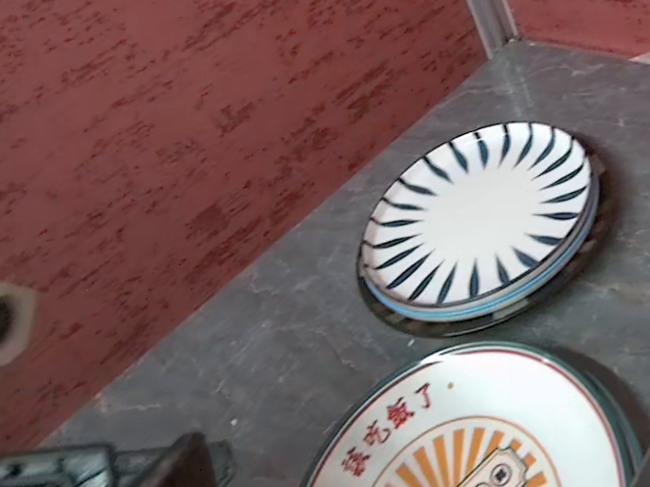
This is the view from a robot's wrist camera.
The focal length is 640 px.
real distance the point at (147, 4) to the point at (476, 343) - 42 centimetres
distance between the point at (492, 373) and the point at (459, 222) - 15 centimetres
camera range to the point at (492, 373) - 43 centimetres
camera depth of the point at (496, 136) - 59 centimetres
the point at (594, 137) or the point at (182, 190) in front - the point at (594, 137)
